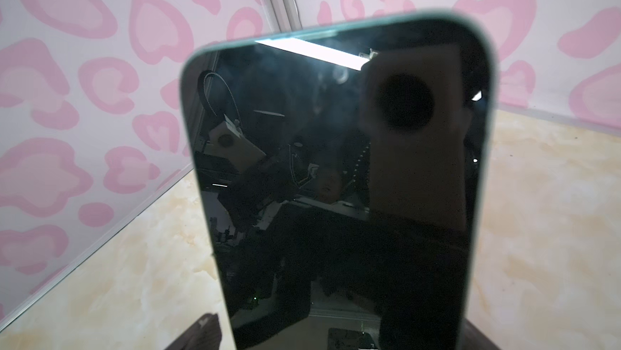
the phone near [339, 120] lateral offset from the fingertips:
0.002 m to the right.
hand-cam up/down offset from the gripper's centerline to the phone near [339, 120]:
0.077 m up.
